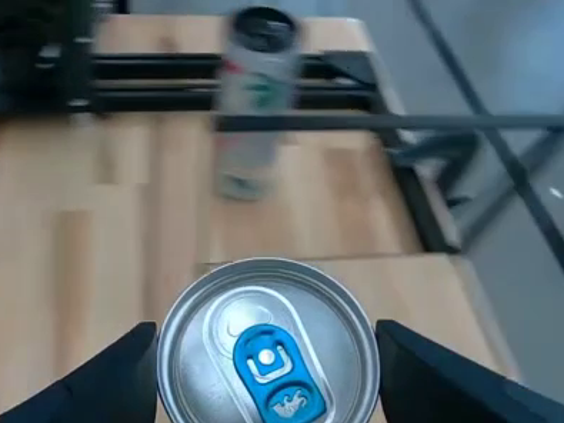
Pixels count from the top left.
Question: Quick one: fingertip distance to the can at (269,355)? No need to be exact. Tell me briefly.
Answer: My estimate: 6 millimeters.

